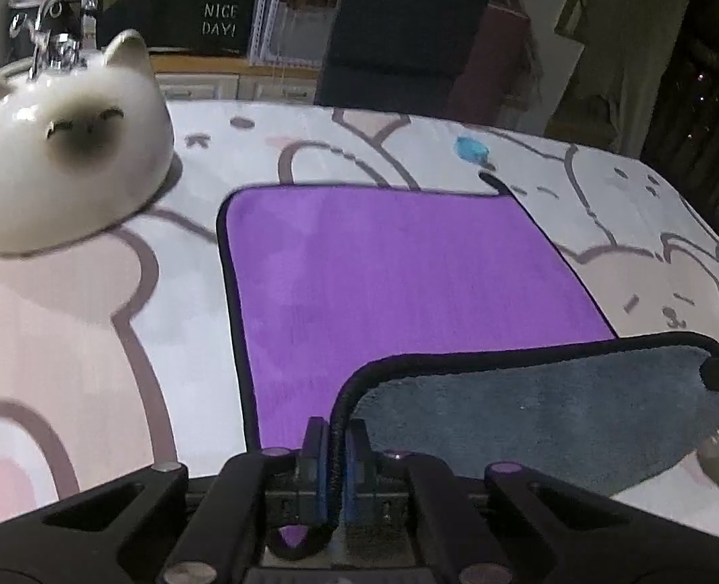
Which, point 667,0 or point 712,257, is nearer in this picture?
point 712,257

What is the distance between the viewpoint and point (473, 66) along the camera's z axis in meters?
1.852

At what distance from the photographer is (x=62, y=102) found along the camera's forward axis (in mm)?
247

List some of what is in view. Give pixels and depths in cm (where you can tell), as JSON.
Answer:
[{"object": "purple towel", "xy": [394, 287], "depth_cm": 33.8}, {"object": "white ceramic cat-shaped bowl", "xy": [58, 173], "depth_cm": 25.7}, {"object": "small blue ring", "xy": [472, 148]}]

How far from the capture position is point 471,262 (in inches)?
15.14

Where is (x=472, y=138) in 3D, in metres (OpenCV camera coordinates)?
(0.136, -0.184, 0.570)

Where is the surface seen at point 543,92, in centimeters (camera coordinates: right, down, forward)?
(95.5, -103.2, 232.4)

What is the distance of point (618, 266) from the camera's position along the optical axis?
1.505ft

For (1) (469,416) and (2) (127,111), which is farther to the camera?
(2) (127,111)

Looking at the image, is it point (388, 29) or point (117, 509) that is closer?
point (117, 509)

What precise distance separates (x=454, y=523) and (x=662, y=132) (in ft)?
10.989

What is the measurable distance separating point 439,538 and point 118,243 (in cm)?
30.3

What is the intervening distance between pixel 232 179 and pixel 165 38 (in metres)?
1.748

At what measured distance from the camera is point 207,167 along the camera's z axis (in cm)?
39.1

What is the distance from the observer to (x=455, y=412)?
0.186 meters

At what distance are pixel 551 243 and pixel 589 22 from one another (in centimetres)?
268.1

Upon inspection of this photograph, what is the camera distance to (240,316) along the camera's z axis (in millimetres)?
288

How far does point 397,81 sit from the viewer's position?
1.176 metres
